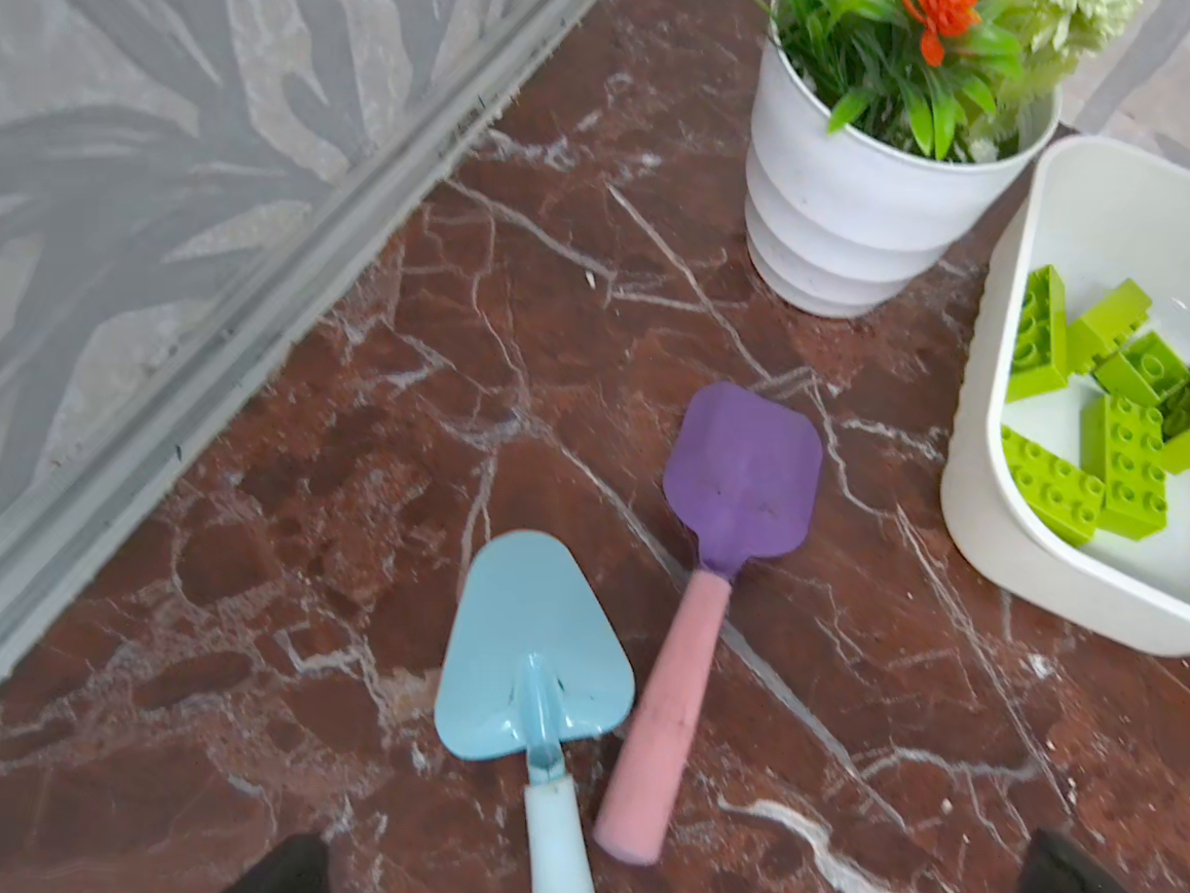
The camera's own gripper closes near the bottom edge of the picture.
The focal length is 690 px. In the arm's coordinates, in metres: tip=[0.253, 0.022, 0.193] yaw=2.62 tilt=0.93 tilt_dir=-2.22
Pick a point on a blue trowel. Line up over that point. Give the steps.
Blue trowel: pixel (532, 648)
Where the gripper would land: (584, 861)
Gap right in the picture ≈ -0.023 m
Gap up in the picture ≈ 0.066 m
Picture right, in the arm's axes = (cos(yaw), sin(yaw)) = (cos(2.62), sin(2.62)) = (-0.867, 0.498)
Picture up, in the arm's axes = (-sin(yaw), cos(yaw)) = (-0.498, -0.867)
Move = gap right * picture right + gap up * picture up = -0.023 * (-0.867, 0.498) + 0.066 * (-0.498, -0.867) = (-0.013, -0.069) m
Goal = tip + move = (0.253, 0.022) + (-0.013, -0.069) = (0.240, -0.047) m
Length of the move = sqrt((-0.013)^2 + (-0.069)^2) = 0.070 m
Lined up before moving (within 0.02 m)? 0.070 >= 0.02, so no
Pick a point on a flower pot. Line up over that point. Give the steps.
Flower pot: pixel (853, 212)
Where the gripper would land: (584, 861)
Gap right in the picture ≈ 0.098 m
Gap up in the picture ≈ 0.231 m
Picture right, in the arm's axes = (cos(yaw), sin(yaw)) = (cos(2.62), sin(2.62)) = (-0.867, 0.498)
Picture up, in the arm's axes = (-sin(yaw), cos(yaw)) = (-0.498, -0.867)
Move = gap right * picture right + gap up * picture up = 0.098 * (-0.867, 0.498) + 0.231 * (-0.498, -0.867) = (-0.200, -0.151) m
Goal = tip + move = (0.253, 0.022) + (-0.200, -0.151) = (0.053, -0.129) m
Length of the move = sqrt((-0.200)^2 + (-0.151)^2) = 0.251 m
Lined up before moving (within 0.02 m)? 0.251 >= 0.02, so no
